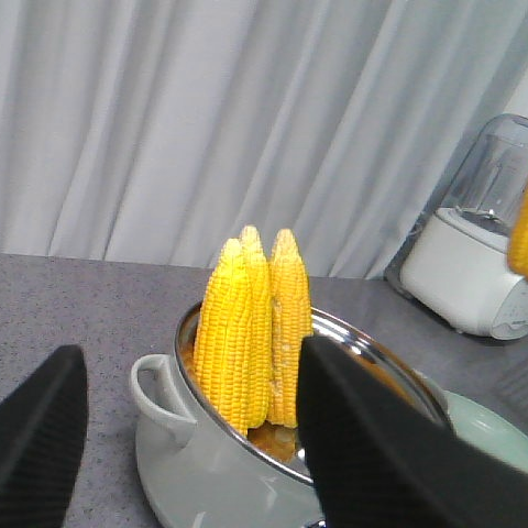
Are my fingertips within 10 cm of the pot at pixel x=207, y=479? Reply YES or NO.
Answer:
NO
